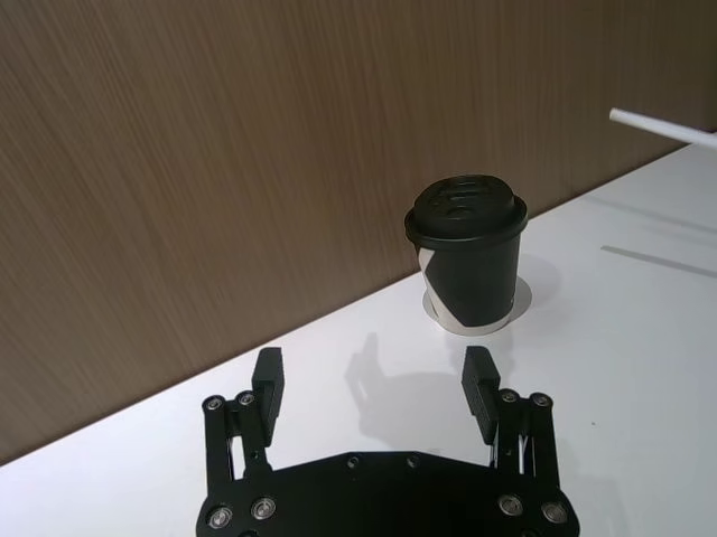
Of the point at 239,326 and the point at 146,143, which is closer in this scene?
the point at 146,143

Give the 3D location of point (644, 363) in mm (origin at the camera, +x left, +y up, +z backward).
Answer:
(-195, -63, -297)

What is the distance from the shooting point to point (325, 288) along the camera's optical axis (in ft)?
1.372

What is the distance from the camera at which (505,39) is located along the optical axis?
0.399 meters

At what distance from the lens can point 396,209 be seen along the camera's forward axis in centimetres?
42.0

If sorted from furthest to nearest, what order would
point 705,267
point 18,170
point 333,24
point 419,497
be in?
point 705,267 > point 333,24 > point 18,170 > point 419,497

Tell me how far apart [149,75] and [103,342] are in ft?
0.669

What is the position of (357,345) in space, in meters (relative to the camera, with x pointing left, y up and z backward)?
(0.000, -0.063, -0.375)

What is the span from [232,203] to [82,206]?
0.337 feet

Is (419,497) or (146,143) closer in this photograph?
(419,497)

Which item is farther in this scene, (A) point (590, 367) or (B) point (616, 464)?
(A) point (590, 367)

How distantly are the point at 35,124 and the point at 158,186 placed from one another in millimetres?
79

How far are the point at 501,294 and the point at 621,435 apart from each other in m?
0.118

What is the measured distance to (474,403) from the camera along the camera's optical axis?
0.542 feet

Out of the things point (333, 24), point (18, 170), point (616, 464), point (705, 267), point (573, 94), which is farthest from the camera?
point (573, 94)

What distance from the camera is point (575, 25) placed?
1.398 feet

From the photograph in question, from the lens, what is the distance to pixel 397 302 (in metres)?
0.418

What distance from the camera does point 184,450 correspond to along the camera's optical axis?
12.41 inches

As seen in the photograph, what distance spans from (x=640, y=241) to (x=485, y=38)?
24.1cm

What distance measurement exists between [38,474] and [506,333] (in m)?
0.368

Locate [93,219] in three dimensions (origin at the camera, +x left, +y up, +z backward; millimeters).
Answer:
(186, 36, -309)

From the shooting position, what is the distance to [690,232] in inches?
16.51

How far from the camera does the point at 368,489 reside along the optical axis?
11.8 centimetres
